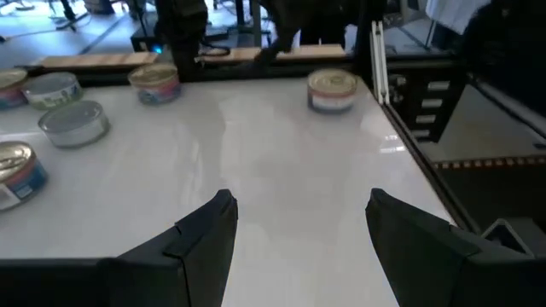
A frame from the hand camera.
I need the approach-axis distance from the fingertips to the can located at <23, 175>. Measure in cm. Answer: 19.5
Which side would I find the can located at <23, 175> on relative to my fingers, left or right? Answer: left
